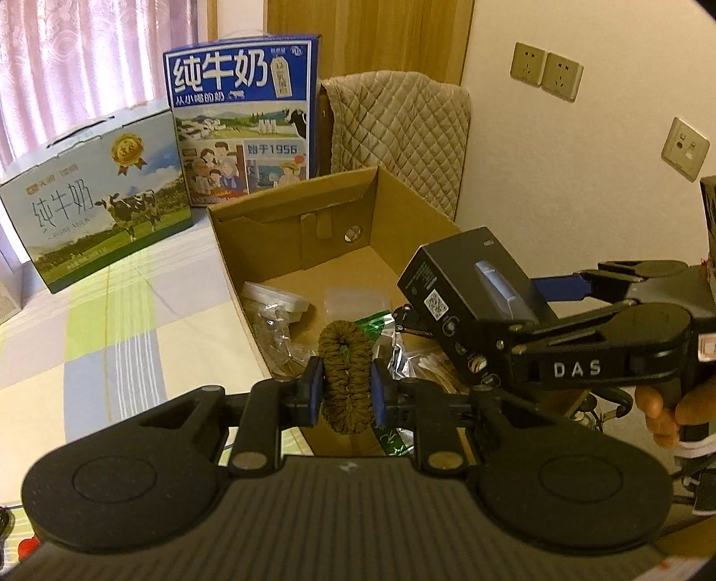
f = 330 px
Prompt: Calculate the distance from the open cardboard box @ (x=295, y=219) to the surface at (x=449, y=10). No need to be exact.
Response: ~65 cm

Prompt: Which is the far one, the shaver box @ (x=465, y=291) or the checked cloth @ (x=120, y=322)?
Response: the checked cloth

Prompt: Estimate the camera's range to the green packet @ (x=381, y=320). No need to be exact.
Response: ~35 cm

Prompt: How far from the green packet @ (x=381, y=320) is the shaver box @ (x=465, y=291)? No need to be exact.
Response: ~16 cm

